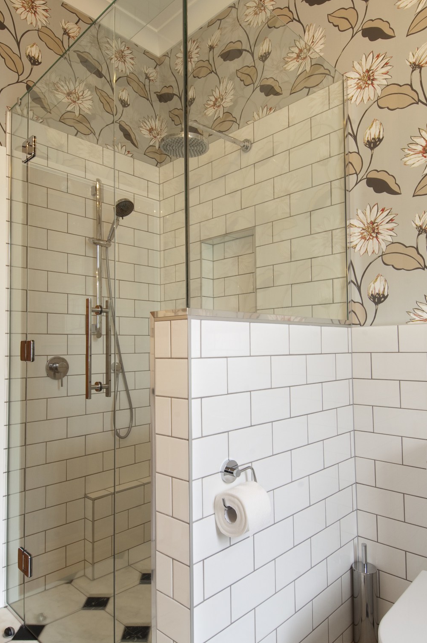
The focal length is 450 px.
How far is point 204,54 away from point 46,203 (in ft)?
3.02

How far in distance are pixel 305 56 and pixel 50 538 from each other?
2.10 m

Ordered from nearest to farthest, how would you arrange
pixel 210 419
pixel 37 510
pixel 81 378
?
1. pixel 210 419
2. pixel 81 378
3. pixel 37 510

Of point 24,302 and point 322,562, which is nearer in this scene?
point 322,562

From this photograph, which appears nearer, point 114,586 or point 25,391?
point 114,586

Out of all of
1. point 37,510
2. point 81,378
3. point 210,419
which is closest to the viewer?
point 210,419

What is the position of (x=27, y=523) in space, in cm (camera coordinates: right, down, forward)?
(-79, 86, 190)

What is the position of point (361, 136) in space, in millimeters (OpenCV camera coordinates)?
(602, -756, 1816)

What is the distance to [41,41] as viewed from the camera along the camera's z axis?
91.5 inches

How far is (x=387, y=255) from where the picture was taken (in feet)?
5.69

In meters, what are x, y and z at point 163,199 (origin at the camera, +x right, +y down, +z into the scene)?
(-0.13, -0.33, 1.20)

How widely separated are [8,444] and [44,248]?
94 cm

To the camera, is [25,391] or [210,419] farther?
[25,391]

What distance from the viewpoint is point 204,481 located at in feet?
3.70

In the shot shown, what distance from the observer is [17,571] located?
197 cm

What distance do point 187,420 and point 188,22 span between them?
1.03 meters

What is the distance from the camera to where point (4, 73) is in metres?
2.15

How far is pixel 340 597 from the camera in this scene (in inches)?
66.1

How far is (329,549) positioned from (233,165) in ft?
4.49

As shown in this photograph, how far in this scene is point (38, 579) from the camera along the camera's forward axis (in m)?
1.79

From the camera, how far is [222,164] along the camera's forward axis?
1288mm

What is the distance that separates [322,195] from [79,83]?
0.99m

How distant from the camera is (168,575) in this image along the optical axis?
1.14m
